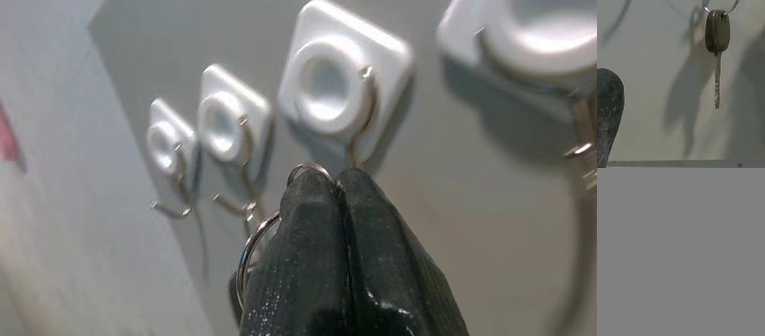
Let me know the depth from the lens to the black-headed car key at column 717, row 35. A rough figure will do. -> 23 cm
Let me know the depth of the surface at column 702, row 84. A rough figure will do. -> 27 cm
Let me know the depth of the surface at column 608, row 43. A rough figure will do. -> 26 cm
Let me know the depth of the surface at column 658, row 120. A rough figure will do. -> 28 cm
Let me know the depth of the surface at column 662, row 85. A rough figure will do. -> 27 cm
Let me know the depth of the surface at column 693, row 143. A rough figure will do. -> 29 cm
